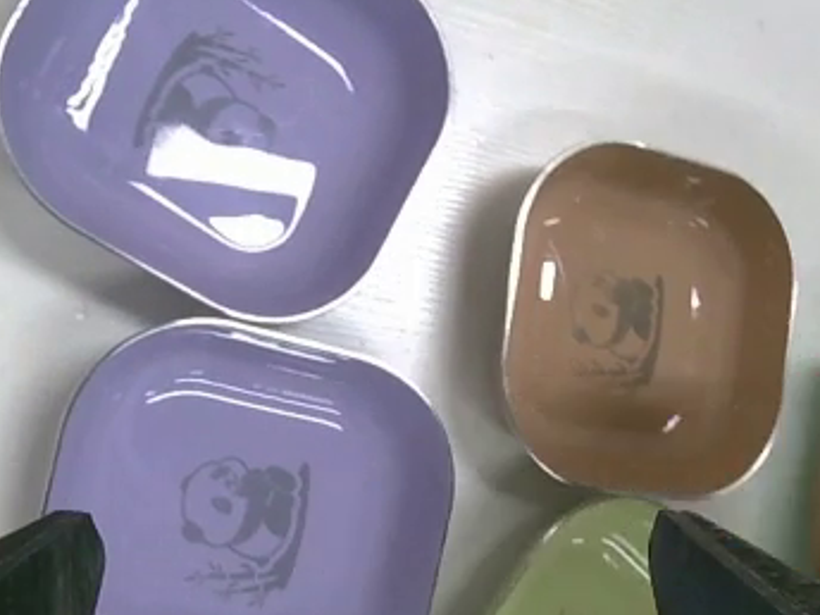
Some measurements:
Operator: Pulling the panda drawing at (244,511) to centre it in the picture: is the leading edge its right or left side?
A) right
B) left
Robot: A)
Operator: If you guide a person sharing the camera's view toward the panda drawing by clock directions, with 12 straight ahead, is it closer to 3 o'clock or 9 o'clock?
A) 9 o'clock
B) 3 o'clock
Robot: A)
Operator: If this picture were projected onto a translucent screen, which side would the lavender plate at (222,79) be on for someone watching from behind it: left or right?
A) left
B) right
Robot: B)
